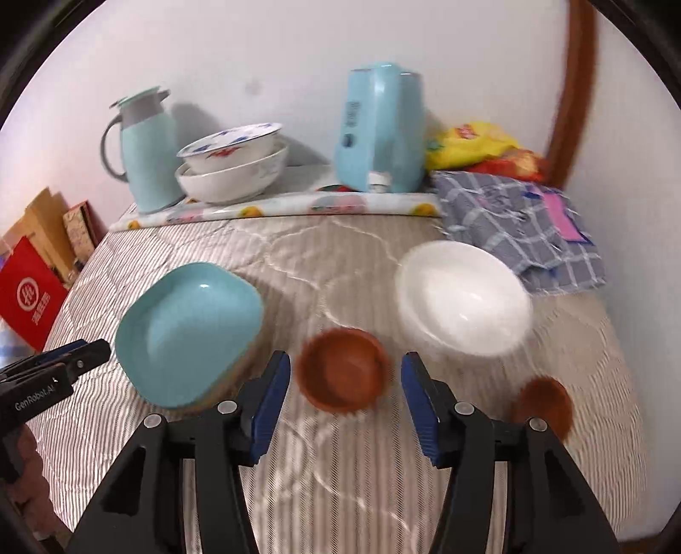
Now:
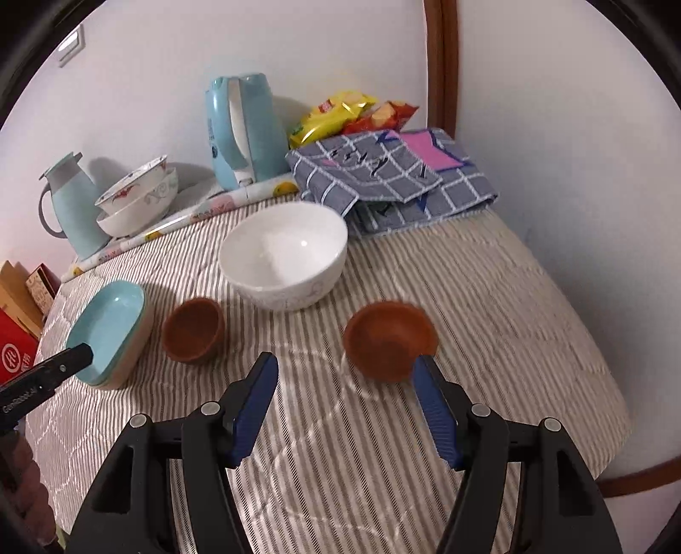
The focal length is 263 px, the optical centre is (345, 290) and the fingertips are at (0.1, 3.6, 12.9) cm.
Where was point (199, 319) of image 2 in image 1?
[354, 359]
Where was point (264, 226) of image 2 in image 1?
[435, 261]
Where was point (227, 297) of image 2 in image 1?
[372, 329]
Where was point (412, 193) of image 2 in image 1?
[548, 259]
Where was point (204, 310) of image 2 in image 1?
[360, 348]
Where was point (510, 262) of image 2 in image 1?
[605, 350]
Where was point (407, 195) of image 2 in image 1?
[544, 261]
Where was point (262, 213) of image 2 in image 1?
[432, 245]
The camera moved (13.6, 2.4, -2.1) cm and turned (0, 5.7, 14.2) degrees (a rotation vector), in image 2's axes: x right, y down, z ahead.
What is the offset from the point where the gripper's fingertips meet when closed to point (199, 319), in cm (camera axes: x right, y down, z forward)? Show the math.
Same point in image 1: (354, 359)
Lens distortion: too large to triangulate
Estimated depth ≈ 23.1 cm
Right of the camera ≈ -14.5 cm
Down from the camera ≈ 2.9 cm
Offset = (right, down, depth) − fingertips = (-14.5, 2.9, 23.1) − (0.1, 3.6, 12.9) = (-14.6, -0.7, 10.2) cm
Between the fingers? no
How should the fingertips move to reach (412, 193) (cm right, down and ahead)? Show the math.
Same point in image 1: (548, 259)
Lens distortion: too large to triangulate
Estimated depth ≈ 31.4 cm
Right of the camera ≈ 8.6 cm
Down from the camera ≈ -12.5 cm
Offset = (right, down, depth) − fingertips = (8.6, -12.5, 31.4) − (0.1, 3.6, 12.9) = (8.5, -16.1, 18.5) cm
Between the fingers? no
